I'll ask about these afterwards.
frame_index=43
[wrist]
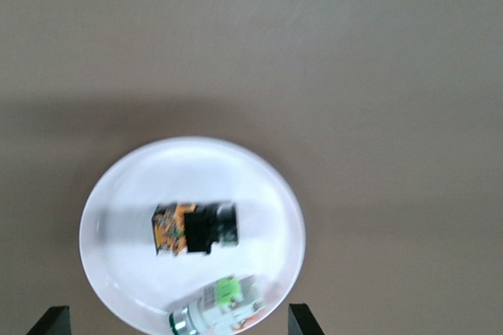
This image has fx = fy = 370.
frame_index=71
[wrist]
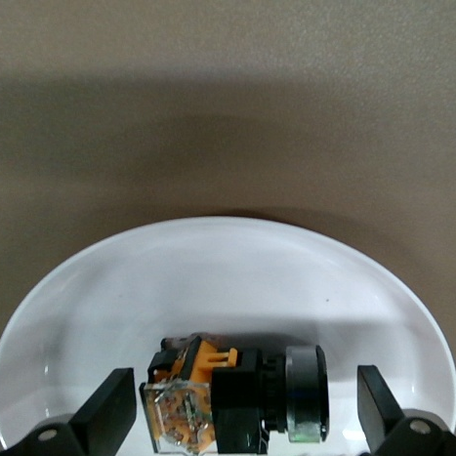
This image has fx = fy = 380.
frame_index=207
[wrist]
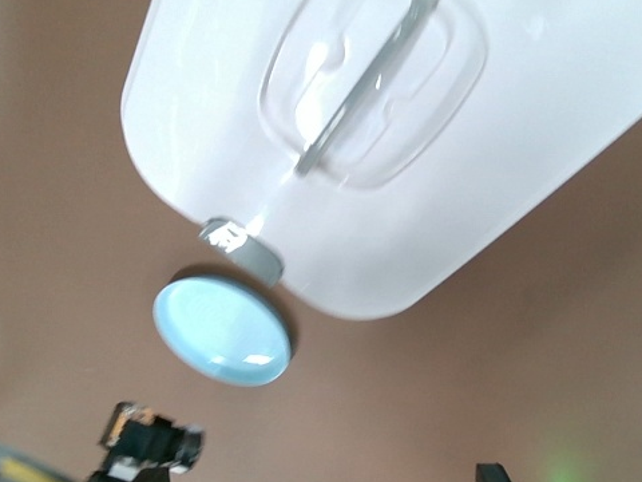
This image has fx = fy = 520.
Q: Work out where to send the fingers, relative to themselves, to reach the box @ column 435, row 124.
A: In the end effector's own frame, reaching the box @ column 435, row 124 takes a move of 55 millimetres to the right, 134 millimetres up and 135 millimetres forward.
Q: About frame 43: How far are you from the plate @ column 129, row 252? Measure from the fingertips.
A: The plate @ column 129, row 252 lies roughly 164 millimetres from the fingertips.
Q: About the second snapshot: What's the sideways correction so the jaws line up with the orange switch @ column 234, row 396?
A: Taken left-right from the claw, the orange switch @ column 234, row 396 is located 2 millimetres to the left.
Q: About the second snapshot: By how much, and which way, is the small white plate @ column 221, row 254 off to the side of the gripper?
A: Seen from the wrist camera, the small white plate @ column 221, row 254 is offset from the fingertips by 8 millimetres to the left.
